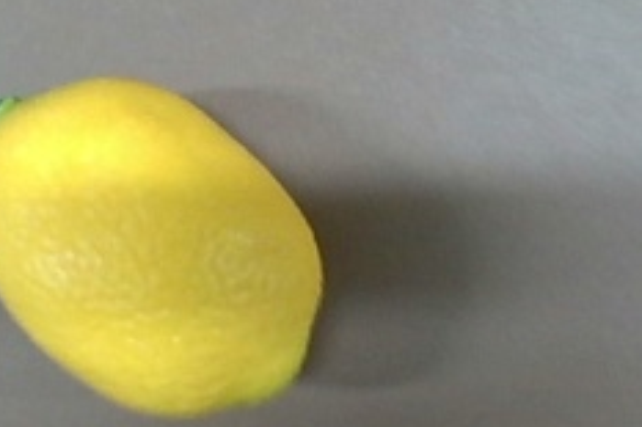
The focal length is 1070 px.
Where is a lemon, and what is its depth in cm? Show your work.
Location: (136, 238)
Endpoints: (39, 345), (240, 145)
Size in the image = sqrt((240 - 39)**2 + (345 - 145)**2) = 284 px
Actual size ~ 5.5 cm
Distance from the camera = focal length * actual size / size in the image = 1070 * 5.5 / 284 = 20.7 cm
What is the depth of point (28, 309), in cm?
19.9
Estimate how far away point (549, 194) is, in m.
0.232
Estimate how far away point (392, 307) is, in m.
0.239
